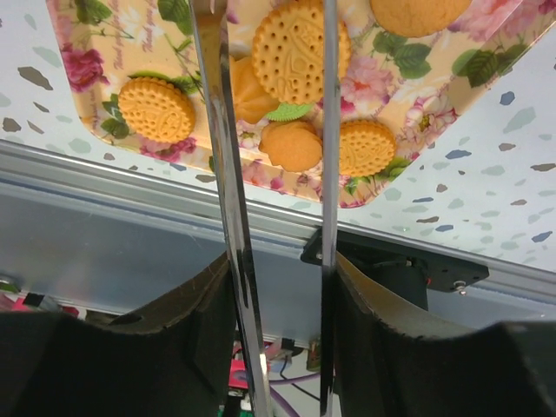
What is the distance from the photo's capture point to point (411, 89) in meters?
0.19

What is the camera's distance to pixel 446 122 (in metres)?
0.19

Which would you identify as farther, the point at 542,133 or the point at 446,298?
the point at 446,298

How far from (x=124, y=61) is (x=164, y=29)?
0.123 feet

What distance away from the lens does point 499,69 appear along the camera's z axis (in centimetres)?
16.4

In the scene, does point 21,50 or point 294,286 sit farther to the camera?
point 294,286

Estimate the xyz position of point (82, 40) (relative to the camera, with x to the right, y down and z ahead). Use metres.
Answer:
(-0.110, -0.094, 0.183)

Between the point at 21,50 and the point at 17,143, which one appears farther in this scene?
the point at 17,143

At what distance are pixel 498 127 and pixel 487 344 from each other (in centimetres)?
22.2

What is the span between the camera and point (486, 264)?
37.1 cm

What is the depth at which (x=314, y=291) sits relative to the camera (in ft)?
1.61

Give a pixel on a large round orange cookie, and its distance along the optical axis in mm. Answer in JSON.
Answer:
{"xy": [301, 49], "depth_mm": 158}

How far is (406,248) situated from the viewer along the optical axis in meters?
0.35

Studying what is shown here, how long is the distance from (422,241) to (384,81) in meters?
0.20

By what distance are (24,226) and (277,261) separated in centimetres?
30.7

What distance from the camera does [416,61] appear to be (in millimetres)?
177

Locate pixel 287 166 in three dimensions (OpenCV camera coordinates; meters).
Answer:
(0.002, -0.033, 0.235)

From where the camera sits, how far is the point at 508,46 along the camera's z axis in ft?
0.52
